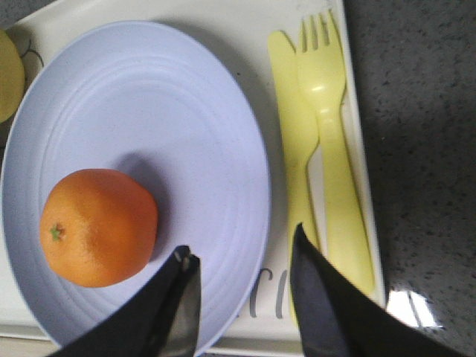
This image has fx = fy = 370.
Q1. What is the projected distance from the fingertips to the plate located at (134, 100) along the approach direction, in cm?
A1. Around 16.8 centimeters forward.

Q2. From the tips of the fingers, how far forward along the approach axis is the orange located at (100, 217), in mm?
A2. 81 millimeters more.

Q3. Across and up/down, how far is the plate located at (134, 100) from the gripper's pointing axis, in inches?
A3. Aligning the claw with the plate located at (134, 100) in the end effector's frame takes 3.0 inches left and 1.0 inches up.

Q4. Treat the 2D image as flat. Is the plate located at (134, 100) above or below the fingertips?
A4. The plate located at (134, 100) appears above the fingertips in the 2D image.

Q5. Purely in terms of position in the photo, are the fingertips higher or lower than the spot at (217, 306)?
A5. The fingertips are higher in the photo.

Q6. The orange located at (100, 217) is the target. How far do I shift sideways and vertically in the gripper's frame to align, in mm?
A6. The gripper should go 78 millimeters left and 24 millimeters down.

